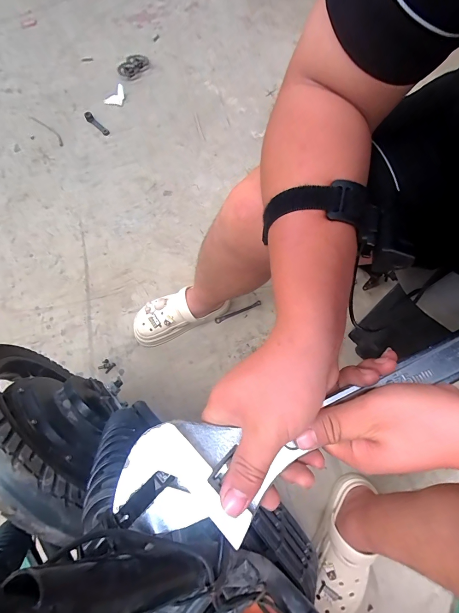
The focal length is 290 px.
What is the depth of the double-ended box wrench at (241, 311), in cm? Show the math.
Edges: (215, 321), (261, 301)
Physical span across the view ~ 14.1 cm
Span in the image = sqrt((261 - 215)**2 + (321 - 301)**2) = 50 px
Depth = focal length * physical span / span in the image = 290 * 14.1 / 50 = 81.8 cm
